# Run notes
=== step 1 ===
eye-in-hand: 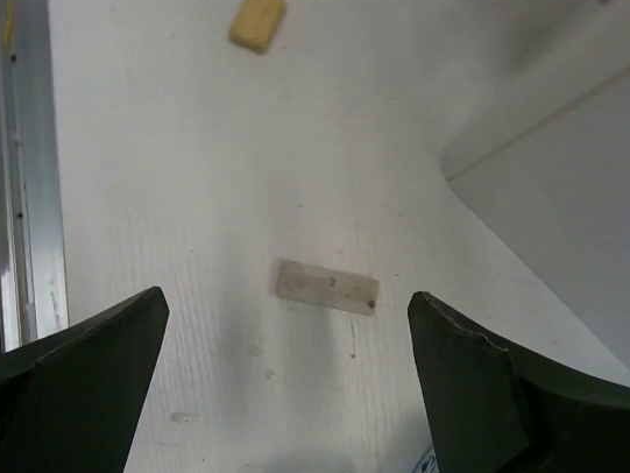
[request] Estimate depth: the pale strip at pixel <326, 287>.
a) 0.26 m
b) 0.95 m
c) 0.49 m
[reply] a
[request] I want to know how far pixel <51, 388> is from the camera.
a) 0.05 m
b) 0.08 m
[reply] b
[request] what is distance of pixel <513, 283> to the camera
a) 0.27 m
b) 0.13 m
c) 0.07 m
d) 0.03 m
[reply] a
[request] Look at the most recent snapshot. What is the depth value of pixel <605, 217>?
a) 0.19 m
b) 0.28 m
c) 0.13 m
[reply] a
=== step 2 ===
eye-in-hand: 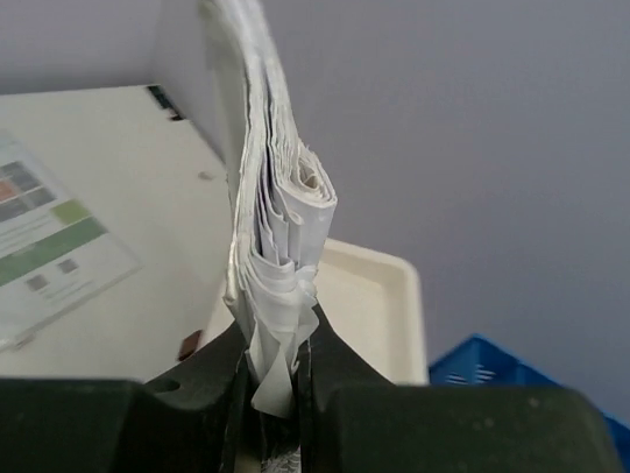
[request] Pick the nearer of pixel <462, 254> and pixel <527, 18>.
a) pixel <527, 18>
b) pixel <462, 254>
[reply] a
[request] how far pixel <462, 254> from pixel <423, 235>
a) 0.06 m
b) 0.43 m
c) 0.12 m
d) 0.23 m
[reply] a
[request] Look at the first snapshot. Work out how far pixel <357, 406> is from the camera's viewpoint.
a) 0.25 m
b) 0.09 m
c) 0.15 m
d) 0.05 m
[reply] a
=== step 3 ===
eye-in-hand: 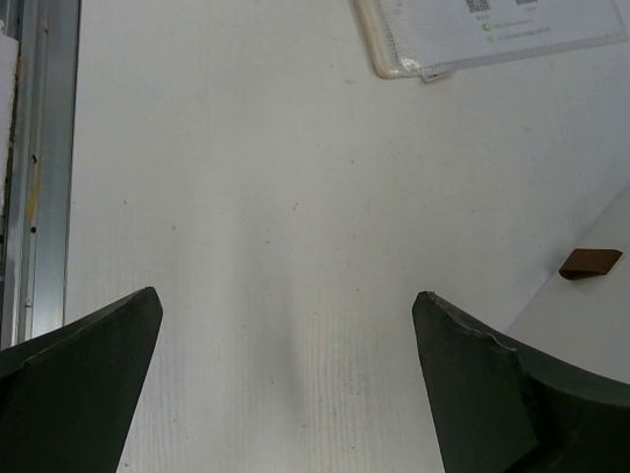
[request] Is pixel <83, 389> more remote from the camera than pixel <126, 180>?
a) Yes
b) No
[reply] b
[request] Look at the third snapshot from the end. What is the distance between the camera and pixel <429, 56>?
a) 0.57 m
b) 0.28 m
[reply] b
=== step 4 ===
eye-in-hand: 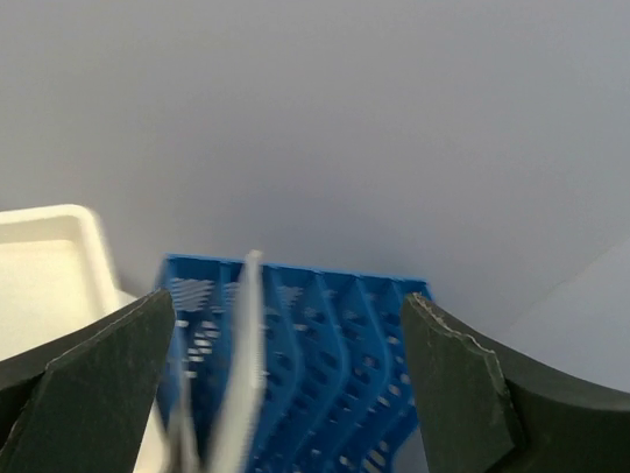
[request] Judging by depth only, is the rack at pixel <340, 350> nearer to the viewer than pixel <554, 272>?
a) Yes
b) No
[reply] a
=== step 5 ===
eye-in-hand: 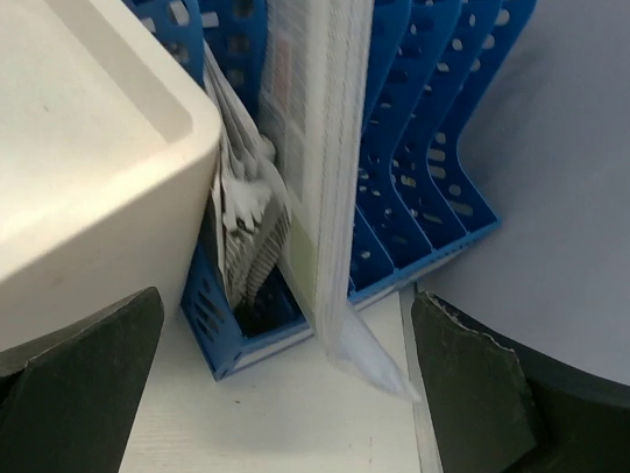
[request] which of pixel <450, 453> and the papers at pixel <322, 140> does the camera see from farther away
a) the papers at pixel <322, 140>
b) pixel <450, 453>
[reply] a
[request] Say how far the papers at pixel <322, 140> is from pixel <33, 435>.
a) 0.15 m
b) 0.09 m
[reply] a
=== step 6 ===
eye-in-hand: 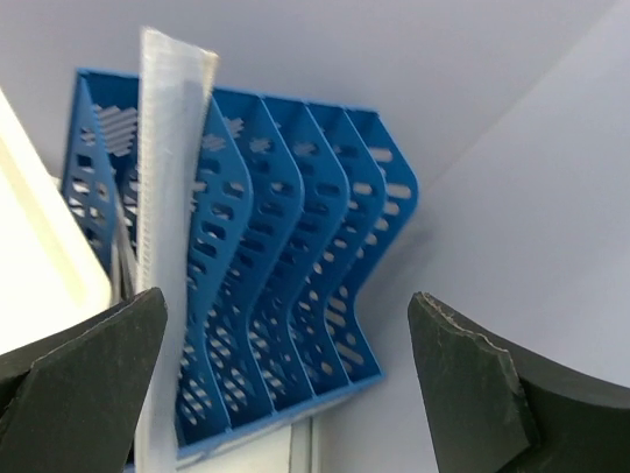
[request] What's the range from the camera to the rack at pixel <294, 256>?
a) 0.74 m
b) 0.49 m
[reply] b
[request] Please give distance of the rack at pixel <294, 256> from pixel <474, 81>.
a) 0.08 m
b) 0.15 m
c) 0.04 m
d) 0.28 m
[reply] d
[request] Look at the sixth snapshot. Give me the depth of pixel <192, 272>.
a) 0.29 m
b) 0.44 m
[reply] b
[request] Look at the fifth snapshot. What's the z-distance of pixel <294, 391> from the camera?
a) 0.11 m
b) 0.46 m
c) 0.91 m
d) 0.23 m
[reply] b
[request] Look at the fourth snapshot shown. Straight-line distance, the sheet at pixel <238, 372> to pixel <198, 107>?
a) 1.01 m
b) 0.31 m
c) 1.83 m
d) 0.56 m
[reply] b
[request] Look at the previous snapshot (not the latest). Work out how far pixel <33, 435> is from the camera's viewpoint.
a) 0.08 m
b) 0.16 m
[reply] a
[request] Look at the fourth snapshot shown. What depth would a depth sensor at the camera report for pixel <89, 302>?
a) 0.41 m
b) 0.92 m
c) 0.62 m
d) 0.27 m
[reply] a
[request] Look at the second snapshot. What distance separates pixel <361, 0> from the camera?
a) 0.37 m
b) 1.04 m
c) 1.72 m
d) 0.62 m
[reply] d
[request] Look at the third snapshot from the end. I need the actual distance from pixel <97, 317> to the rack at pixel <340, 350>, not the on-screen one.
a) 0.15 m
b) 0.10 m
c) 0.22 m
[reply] c
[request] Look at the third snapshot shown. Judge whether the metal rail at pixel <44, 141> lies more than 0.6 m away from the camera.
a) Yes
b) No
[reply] b
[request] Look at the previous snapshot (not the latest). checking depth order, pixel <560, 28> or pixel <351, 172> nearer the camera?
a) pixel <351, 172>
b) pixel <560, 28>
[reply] a
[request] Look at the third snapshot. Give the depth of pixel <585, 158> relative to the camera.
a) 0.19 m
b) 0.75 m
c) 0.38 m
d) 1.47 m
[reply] c
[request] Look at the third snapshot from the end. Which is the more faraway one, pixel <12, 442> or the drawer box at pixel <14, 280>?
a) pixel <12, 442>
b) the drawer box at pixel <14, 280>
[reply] b
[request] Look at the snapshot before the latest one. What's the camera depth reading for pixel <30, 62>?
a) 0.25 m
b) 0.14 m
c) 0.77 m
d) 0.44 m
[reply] a
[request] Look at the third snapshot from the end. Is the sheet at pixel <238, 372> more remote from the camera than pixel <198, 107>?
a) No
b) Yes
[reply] a
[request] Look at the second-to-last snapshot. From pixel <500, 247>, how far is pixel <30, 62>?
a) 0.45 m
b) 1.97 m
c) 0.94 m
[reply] a
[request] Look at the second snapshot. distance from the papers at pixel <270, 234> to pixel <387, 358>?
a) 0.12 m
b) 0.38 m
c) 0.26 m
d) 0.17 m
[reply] b
